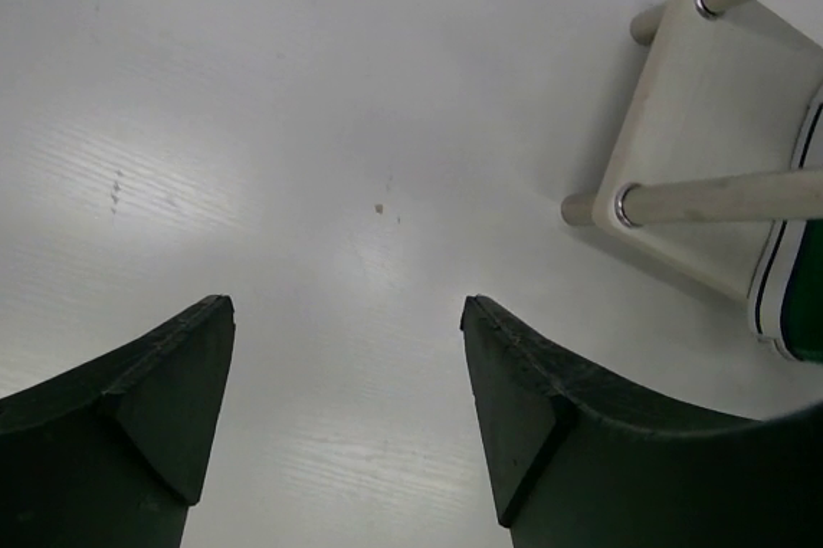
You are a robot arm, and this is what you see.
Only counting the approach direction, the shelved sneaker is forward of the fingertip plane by 13.4 cm.
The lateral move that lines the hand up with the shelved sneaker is 29.0 cm to the right.
